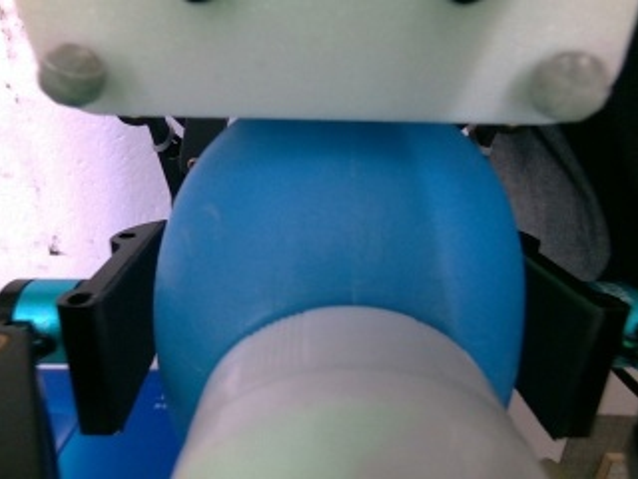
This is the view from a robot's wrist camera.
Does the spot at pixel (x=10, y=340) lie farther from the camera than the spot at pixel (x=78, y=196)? No.
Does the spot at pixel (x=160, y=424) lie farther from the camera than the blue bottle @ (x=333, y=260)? Yes.
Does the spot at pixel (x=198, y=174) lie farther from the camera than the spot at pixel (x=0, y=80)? No.
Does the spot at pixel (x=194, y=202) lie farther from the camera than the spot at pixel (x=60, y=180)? No.
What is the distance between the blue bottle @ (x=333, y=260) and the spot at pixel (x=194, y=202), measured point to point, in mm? 26 millimeters.
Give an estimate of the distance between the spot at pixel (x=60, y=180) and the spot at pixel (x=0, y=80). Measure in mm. 60 millimeters.
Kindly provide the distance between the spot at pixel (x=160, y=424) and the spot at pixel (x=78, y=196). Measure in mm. 140 millimeters.
